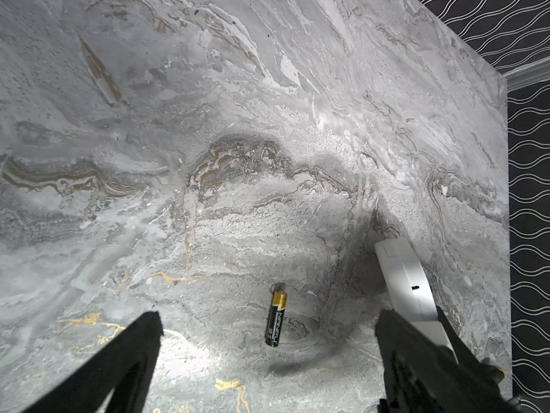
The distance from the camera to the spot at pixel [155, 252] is 19.9cm.
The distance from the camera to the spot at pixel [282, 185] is 26.0cm.
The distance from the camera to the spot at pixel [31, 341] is 16.3cm.
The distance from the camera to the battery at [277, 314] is 24.3cm.
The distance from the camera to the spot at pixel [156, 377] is 19.9cm.
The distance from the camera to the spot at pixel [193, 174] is 21.4cm.
